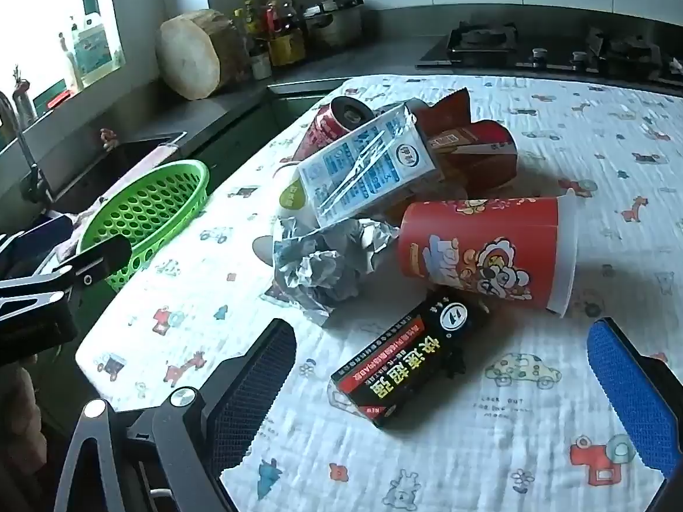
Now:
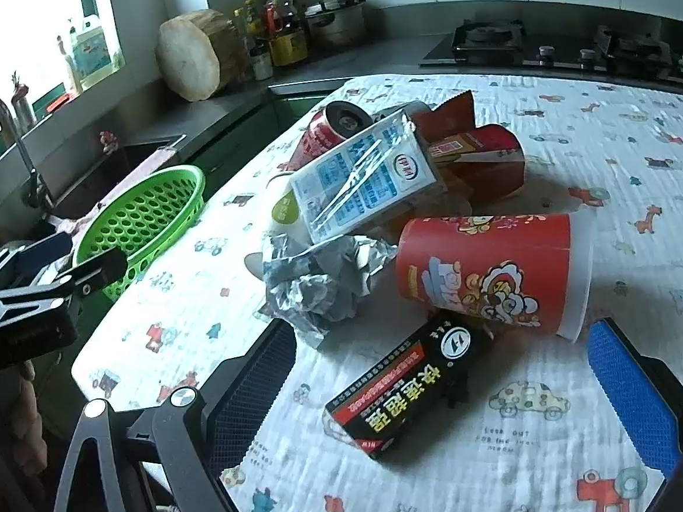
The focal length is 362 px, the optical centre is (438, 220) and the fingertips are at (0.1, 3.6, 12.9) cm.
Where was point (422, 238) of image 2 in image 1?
[423, 219]
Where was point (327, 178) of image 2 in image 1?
[333, 166]
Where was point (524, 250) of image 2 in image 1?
[516, 229]
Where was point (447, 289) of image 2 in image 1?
[445, 264]
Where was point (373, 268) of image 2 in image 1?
[377, 247]
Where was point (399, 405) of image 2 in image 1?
[401, 373]
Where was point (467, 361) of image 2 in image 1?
[464, 334]
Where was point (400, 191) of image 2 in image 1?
[402, 177]
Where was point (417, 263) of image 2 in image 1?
[419, 241]
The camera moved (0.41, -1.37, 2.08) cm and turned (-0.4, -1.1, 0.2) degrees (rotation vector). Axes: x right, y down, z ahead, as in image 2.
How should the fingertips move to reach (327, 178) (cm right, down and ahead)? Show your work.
In image 1: (333, 166)
Lens distortion: small
Corrected for the turn = (333, 166) rotated by (0.4, 1.1, -0.2) degrees = (340, 164)
Parallax in y = 164 − 178 = -14 px
Pixels from centre = 164 − 220 = -56 px
Depth = (focal length × move down − pixels from centre × move ahead) ÷ parallax = (362 × (-1.37) − (-56) × 2.08) ÷ (-14) = (-495.94 − (-116.48)) ÷ (-14) = -379.46 ÷ (-14) = 27.1 cm
Right of the camera ≈ -8.6 cm
Down from the camera ≈ -3.2 cm
From the fingertips = (right, down, depth) − fingertips = (-8.6, -3.2, 27.1) − (0.1, 3.6, 12.9) = (-8.7, -6.8, 14.2) cm
Between the fingers? no
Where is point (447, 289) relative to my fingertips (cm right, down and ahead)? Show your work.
In image 1: (445, 264)
Lens distortion: small
Corrected for the turn = (445, 264) rotated by (0.4, 1.1, -0.2) degrees = (452, 261)
Parallax in y = 261 − 289 = -28 px
Pixels from centre = 261 − 220 = 41 px
Depth = (focal length × move down − pixels from centre × move ahead) ÷ parallax = (362 × (-1.37) − 41 × 2.08) ÷ (-28) = (-495.94 − 85.28) ÷ (-28) = -581.22 ÷ (-28) = 20.8 cm
Right of the camera = (x − centre x) × depth ÷ focal length = (447 − 438) × 20.8 ÷ 362 = 0.5 cm
Down from the camera = (y − centre y) × depth ÷ focal length = (289 − 220) × 20.8 ÷ 362 = 4.0 cm
From the fingertips = (right, down, depth) − fingertips = (0.5, 4.0, 20.8) − (0.1, 3.6, 12.9) = (0.4, 0.4, 7.9) cm
Between the fingers? no
